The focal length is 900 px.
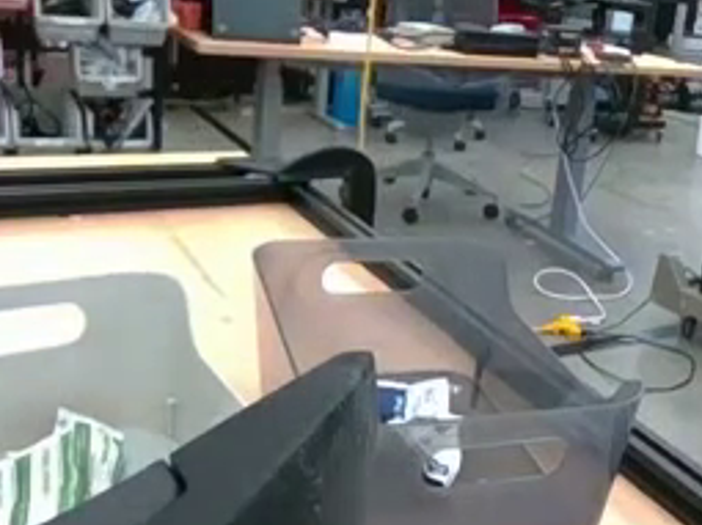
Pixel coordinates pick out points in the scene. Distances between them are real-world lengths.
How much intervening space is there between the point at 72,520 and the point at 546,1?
11.452ft

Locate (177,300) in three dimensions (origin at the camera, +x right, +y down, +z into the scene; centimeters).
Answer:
(-8.0, 1.8, 44.3)

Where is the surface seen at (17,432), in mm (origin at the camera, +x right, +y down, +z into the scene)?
(-151, 79, 445)

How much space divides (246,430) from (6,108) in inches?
100.84

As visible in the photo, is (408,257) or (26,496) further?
(408,257)

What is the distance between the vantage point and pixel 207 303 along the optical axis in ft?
2.014

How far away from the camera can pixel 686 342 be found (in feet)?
7.912

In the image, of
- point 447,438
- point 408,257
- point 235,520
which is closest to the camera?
point 235,520

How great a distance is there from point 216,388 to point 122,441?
67 millimetres

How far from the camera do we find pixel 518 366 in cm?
45.7

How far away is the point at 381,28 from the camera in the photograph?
2.727 m

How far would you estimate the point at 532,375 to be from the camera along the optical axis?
446 mm

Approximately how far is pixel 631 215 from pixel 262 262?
3169 millimetres

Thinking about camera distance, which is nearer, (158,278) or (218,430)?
(218,430)

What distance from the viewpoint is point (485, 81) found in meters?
2.970

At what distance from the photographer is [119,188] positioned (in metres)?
0.785

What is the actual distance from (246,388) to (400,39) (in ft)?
7.261

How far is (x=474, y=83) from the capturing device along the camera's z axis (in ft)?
9.710

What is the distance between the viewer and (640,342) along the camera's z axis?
7.773 ft

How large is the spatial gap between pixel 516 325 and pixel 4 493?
246 mm

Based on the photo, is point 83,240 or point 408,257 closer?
point 408,257

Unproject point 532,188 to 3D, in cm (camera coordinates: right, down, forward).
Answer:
(76.5, -31.1, 363.9)

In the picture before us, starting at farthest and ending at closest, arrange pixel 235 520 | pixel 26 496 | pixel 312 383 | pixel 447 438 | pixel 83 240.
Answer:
pixel 83 240
pixel 26 496
pixel 447 438
pixel 312 383
pixel 235 520
